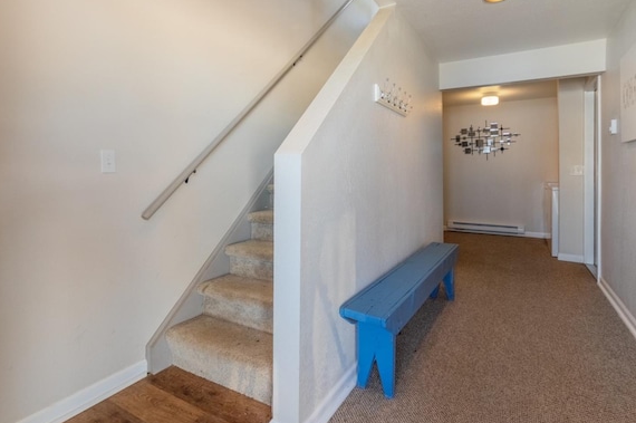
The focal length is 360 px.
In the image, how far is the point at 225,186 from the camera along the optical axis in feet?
8.04

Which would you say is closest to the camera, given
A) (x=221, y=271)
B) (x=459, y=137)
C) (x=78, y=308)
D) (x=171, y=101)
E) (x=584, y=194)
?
(x=78, y=308)

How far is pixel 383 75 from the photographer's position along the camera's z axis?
2.27 m

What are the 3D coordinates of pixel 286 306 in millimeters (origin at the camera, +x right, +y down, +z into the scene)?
(-126, 377, 1425)

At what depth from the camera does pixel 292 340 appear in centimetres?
143

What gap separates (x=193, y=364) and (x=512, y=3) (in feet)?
10.0

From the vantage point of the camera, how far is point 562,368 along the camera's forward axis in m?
1.97

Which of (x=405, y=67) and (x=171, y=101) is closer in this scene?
(x=171, y=101)

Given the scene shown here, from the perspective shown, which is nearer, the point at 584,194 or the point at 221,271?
the point at 221,271

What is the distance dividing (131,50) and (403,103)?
1.78m

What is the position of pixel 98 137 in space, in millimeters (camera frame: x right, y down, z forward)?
(-1042, -350, 1704)

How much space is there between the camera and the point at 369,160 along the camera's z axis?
81.8 inches

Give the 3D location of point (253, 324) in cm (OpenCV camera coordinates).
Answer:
(-37, 65, 207)

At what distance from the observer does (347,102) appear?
179 cm

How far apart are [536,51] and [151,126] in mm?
3421

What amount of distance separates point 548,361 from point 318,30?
321 centimetres

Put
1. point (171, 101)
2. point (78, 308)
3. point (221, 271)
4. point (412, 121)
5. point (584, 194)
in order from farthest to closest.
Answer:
point (584, 194)
point (412, 121)
point (221, 271)
point (171, 101)
point (78, 308)

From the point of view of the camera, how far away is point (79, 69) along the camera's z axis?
5.31 feet

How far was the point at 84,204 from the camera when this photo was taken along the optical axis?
1.66 meters

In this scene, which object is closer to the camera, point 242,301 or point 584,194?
point 242,301

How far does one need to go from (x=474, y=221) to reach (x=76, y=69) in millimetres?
6557

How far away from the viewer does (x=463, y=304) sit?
300 cm

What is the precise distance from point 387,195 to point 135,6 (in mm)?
1758
